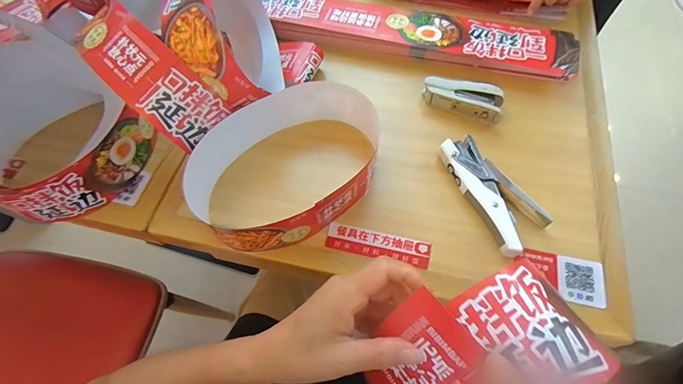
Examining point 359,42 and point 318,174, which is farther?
point 359,42

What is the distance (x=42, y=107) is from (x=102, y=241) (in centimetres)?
84.9

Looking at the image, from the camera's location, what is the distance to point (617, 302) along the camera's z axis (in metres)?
0.403

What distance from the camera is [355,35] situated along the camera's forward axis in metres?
0.580

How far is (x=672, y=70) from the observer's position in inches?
69.78

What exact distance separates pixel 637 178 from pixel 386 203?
1464 mm

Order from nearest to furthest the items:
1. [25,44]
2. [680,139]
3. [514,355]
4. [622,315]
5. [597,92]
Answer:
[514,355] < [622,315] < [25,44] < [597,92] < [680,139]

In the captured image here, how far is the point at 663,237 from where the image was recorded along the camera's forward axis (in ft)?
4.308

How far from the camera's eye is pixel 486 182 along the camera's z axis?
454 mm

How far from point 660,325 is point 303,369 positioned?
60.35 inches

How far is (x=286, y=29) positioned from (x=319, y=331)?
20.61 inches

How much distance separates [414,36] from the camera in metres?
0.574

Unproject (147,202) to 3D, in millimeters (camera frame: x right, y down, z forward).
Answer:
(-266, 14, 484)

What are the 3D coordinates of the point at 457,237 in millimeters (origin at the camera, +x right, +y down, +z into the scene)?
(148, 58, 449)

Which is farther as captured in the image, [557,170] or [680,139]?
[680,139]

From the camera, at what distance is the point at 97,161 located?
43.7cm

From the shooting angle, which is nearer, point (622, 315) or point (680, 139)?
point (622, 315)

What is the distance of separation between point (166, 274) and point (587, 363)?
1.293 m

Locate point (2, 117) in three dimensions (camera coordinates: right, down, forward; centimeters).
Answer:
(-51.5, -11.3, 53.5)

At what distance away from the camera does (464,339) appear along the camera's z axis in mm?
230

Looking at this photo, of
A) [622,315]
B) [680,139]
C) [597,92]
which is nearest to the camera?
[622,315]

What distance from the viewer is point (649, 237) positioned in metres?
1.346

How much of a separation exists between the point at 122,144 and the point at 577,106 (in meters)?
0.653
